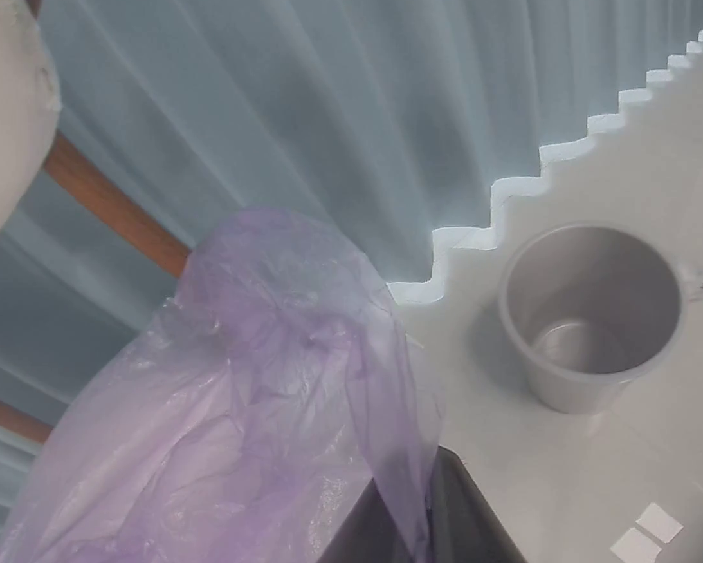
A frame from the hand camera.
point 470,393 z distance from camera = 57.2 centimeters.
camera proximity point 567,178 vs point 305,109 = Point 305,109.
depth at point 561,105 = 69.8 centimeters.
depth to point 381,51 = 48.7 centimeters.
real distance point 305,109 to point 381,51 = 17.9 centimeters.
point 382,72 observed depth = 51.8 centimeters.
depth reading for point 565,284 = 47.0 centimeters.
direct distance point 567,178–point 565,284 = 45.2 centimeters.
